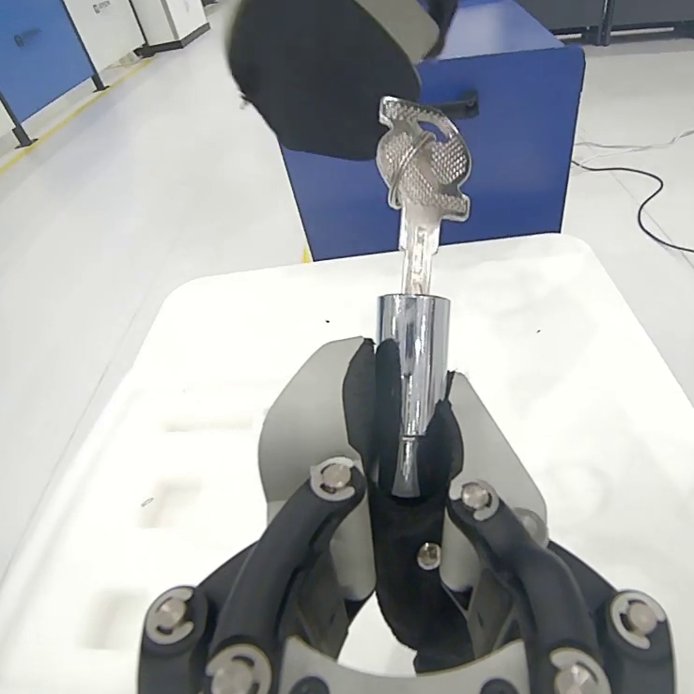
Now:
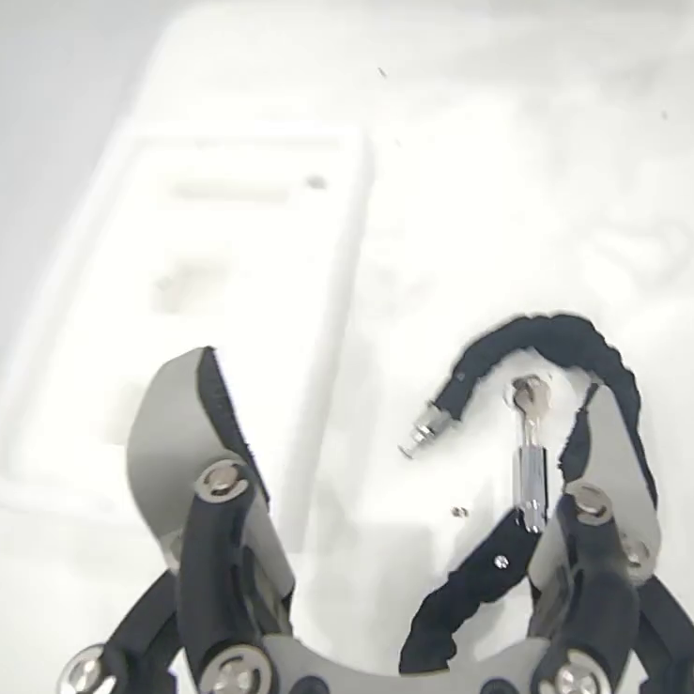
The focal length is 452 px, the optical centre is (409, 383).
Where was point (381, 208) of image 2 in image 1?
hidden
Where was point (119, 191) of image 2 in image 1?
[118, 428]
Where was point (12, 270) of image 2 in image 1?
[7, 485]
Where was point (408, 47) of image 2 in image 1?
[347, 300]
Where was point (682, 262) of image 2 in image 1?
[564, 442]
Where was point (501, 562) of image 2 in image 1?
out of view
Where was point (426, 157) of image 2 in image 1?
hidden
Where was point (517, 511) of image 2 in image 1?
hidden
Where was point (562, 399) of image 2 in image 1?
hidden
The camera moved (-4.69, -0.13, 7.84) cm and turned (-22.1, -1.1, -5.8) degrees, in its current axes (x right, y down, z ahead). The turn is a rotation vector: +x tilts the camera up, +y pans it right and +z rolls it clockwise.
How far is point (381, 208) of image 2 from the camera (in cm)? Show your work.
In image 1: hidden, so can't triangulate
Depth ≈ 35.3 cm
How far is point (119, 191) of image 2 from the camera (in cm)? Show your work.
In image 1: (118, 428)
Lens distortion: too large to triangulate
Depth ≈ 34.0 cm
